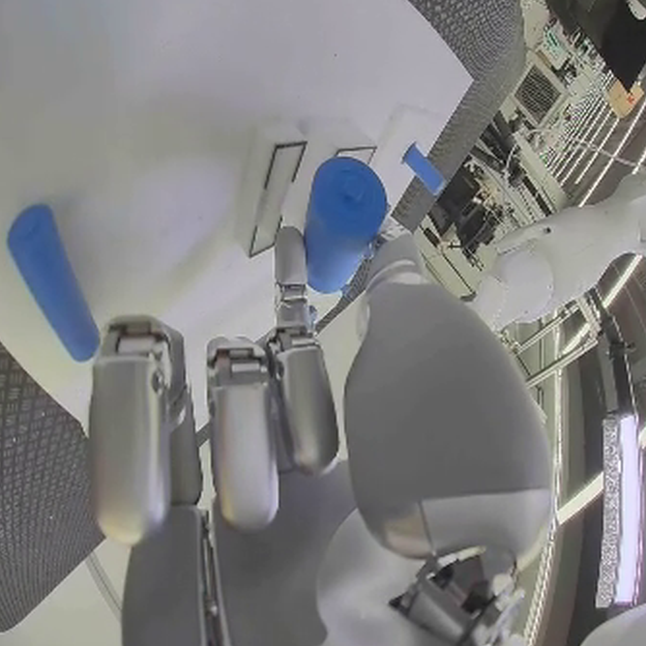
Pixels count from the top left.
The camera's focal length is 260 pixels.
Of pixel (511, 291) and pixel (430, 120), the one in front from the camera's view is pixel (430, 120).
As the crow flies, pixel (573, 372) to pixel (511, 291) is 237.3 cm.
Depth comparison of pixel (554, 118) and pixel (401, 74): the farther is pixel (554, 118).
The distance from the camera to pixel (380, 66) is 11.0 cm.
